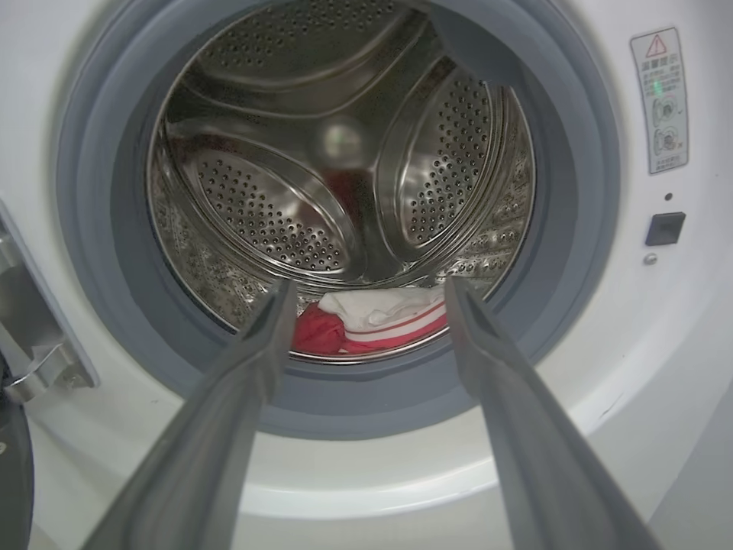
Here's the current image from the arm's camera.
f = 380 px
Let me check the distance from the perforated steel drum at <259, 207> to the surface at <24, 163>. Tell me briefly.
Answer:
Estimated: 44.0 cm.
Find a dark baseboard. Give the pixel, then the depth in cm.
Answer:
I can't spot any dark baseboard.
